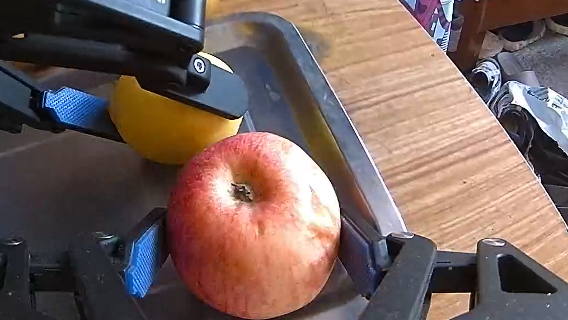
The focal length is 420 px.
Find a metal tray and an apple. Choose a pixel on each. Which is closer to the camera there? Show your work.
Metal tray: at (41, 188), depth ≈ 21.3 cm
Apple: at (253, 221), depth ≈ 11.5 cm
Comparison: 11.5 < 21.3
Closer to the camera: apple
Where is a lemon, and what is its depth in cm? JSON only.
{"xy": [163, 130], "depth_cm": 17.6}
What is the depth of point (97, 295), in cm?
6.7
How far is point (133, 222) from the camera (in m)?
0.193
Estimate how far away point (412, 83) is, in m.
0.227
